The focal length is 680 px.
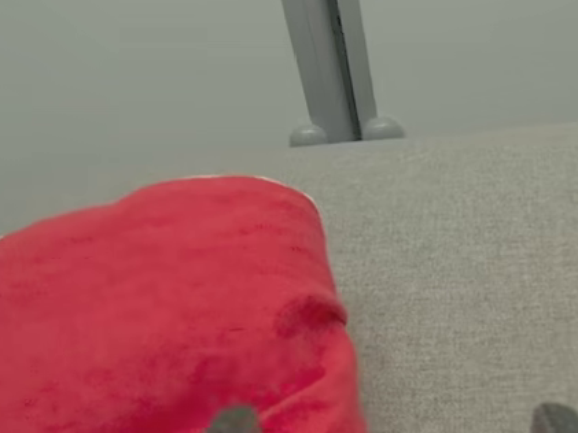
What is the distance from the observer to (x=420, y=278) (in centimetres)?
20.7

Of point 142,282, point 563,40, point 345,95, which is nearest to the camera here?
point 142,282

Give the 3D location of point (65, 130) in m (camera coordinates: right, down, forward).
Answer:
(-0.212, -0.077, 0.713)

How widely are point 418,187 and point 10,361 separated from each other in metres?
0.17

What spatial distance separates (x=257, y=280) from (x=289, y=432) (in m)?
0.03

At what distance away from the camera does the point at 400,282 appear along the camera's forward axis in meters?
0.21

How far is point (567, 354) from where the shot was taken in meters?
0.16

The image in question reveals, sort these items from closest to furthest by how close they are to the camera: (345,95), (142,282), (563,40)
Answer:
(142,282), (563,40), (345,95)

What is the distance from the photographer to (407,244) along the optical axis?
8.94 inches

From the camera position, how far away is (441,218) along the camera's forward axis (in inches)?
9.39

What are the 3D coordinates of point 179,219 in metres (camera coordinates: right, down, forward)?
(-0.025, 0.001, 0.162)

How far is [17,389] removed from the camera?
139 mm

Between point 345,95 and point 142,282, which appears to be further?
point 345,95

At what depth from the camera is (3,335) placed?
15.2 centimetres

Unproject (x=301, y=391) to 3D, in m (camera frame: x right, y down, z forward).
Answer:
(0.002, 0.035, 0.134)

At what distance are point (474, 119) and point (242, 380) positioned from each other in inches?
20.45

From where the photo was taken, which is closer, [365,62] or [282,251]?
[282,251]

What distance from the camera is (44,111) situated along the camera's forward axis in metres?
0.71

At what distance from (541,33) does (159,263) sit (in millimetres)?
492

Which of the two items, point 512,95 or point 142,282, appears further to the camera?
point 512,95

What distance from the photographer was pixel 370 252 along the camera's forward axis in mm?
227

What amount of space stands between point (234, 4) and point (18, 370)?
1.693 ft

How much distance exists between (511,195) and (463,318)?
77mm
